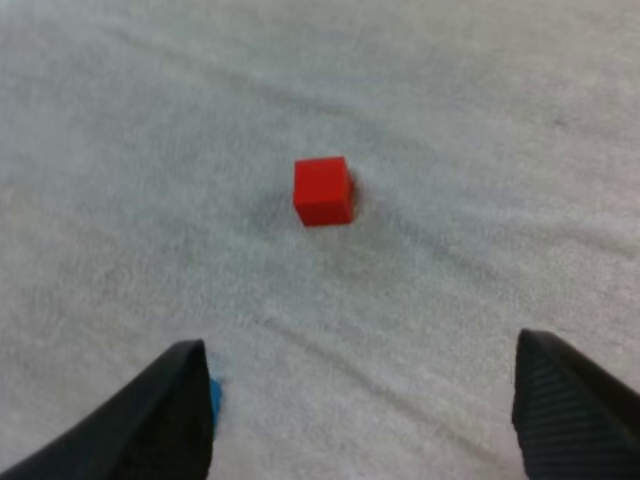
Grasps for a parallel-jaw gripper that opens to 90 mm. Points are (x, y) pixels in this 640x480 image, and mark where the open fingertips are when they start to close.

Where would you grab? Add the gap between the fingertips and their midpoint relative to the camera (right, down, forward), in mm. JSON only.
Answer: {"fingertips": [[288, 202], [364, 196]], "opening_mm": 61, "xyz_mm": [-1, -40, 486]}

